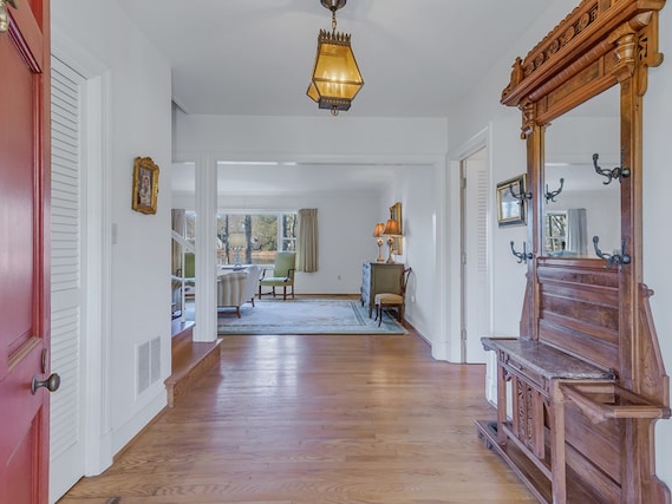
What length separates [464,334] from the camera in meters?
3.62

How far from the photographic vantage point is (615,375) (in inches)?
54.6

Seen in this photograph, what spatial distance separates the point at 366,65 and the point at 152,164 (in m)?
1.59

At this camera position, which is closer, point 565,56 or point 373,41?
point 565,56

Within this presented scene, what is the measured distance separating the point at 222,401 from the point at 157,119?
1.98 metres

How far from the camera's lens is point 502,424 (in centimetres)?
196

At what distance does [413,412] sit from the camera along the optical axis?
8.30 feet

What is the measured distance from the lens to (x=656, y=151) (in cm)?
126

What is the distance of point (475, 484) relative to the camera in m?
1.78

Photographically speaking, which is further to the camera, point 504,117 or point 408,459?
point 504,117

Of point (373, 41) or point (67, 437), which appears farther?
point (373, 41)

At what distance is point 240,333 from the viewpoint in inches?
184

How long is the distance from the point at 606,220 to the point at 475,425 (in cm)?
149

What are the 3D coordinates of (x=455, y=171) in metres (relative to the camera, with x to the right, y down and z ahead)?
(1.15, -0.77, 3.63)

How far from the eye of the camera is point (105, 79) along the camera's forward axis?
6.17ft

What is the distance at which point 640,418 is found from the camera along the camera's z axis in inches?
49.0

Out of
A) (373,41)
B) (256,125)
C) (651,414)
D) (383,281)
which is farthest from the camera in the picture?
(383,281)

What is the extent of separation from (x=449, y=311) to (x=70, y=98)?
3.28 meters

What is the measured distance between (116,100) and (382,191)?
6.37m

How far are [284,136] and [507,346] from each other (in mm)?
2804

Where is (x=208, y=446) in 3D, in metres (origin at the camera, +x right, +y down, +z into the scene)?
(-0.71, 1.09, 2.10)

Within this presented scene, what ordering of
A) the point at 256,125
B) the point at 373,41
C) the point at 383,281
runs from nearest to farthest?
the point at 373,41 < the point at 256,125 < the point at 383,281

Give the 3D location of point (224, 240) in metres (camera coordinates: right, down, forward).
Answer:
(-2.53, -0.27, 8.57)
